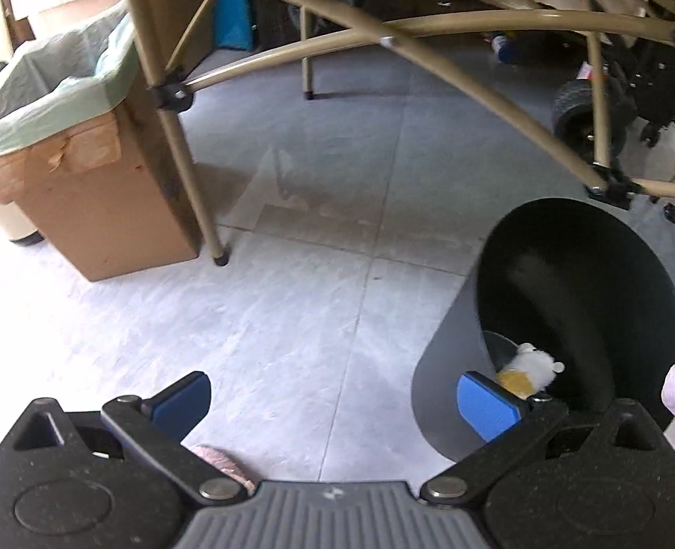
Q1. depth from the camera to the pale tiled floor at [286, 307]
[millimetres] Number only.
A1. 547

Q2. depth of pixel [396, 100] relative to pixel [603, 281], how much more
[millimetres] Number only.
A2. 444

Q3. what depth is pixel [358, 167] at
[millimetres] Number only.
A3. 677

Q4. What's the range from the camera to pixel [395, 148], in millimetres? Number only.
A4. 705

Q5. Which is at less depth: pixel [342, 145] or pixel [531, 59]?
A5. pixel [342, 145]

